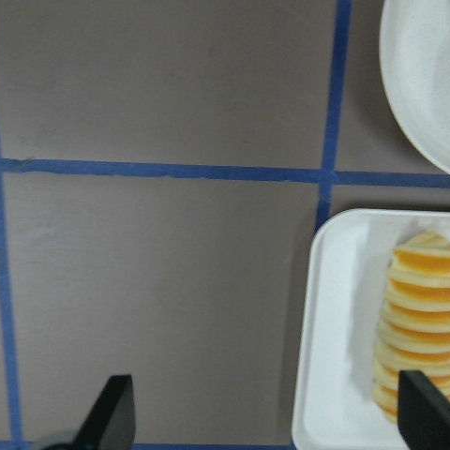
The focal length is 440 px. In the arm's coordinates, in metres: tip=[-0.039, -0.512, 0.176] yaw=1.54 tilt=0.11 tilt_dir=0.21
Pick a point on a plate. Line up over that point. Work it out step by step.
Plate: at (336, 414)
Going straight down, the gripper lands at: (241, 255)
Gap right in the image ≈ 0.075 m
Gap up in the image ≈ -0.142 m
Image right, in the arm's axes = (cos(yaw), sin(yaw)) = (cos(1.54), sin(1.54)) = (0.031, 1.000)
Image up, in the arm's axes = (-sin(yaw), cos(yaw)) = (-1.000, 0.031)
Move = gap right × image right + gap up × image up = 0.075 × (0.031, 1.000) + (-0.142) × (-1.000, 0.031) = (0.144, 0.071) m
Target = tip + move = (-0.039, -0.512) + (0.144, 0.071) = (0.105, -0.441) m
Length of the move = √(0.144² + 0.071²) = 0.161 m
Lined up before moving (within 0.02 m)? 0.161 ≥ 0.02, so no
